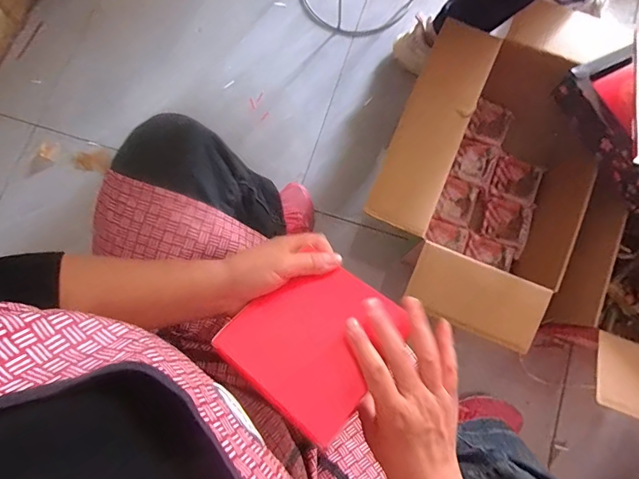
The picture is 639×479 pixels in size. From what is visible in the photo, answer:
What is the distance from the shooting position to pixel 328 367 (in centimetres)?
34.1

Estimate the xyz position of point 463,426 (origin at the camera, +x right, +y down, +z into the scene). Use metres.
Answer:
(0.214, 0.279, 0.608)

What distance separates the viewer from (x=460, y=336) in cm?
83.7

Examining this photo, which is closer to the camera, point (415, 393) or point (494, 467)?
point (415, 393)

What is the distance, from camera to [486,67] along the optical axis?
63.7 cm

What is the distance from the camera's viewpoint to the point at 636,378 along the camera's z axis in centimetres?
57.8

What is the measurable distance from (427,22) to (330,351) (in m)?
0.739

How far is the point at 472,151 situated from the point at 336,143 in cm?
28.2

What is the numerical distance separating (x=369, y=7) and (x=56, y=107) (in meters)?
0.751

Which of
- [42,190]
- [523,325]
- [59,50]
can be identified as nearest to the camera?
[523,325]

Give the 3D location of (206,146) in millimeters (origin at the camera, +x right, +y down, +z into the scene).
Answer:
(-118, -97, 425)

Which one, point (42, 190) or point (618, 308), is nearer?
point (618, 308)

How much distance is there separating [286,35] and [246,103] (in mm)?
189

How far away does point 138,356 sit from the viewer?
22.5 cm

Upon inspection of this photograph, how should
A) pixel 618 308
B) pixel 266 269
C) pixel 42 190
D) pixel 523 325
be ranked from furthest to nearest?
pixel 42 190 > pixel 618 308 > pixel 523 325 > pixel 266 269

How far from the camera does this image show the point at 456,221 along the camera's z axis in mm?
804

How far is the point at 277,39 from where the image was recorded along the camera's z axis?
925 millimetres

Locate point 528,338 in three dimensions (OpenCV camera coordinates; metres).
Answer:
(0.313, 0.148, 0.610)

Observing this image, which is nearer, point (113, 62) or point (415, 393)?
point (415, 393)

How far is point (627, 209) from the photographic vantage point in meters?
0.622

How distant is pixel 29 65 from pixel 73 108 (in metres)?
0.186

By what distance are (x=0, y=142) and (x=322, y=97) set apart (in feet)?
2.339

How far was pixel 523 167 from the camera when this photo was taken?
820 mm
